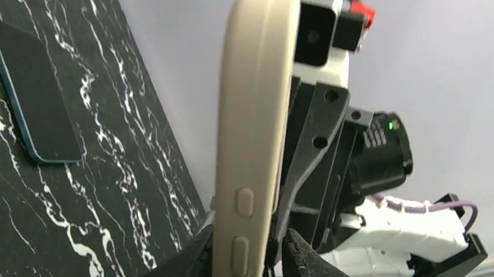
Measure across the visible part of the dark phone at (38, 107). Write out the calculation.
True size ~ 14.7 cm
Edges: (10, 25), (58, 163)
Size in the image = sqrt((58 - 10)**2 + (163 - 25)**2) = 146 px
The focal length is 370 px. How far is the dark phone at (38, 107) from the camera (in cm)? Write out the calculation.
Depth = focal length * true size / size in the image = 370 * 14.7 / 146 = 37.3 cm
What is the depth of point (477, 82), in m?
0.663
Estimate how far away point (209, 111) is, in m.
0.734
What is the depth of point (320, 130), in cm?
20.6
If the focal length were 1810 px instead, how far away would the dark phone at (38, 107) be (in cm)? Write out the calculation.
Depth = focal length * true size / size in the image = 1810 * 14.7 / 146 = 182.2 cm
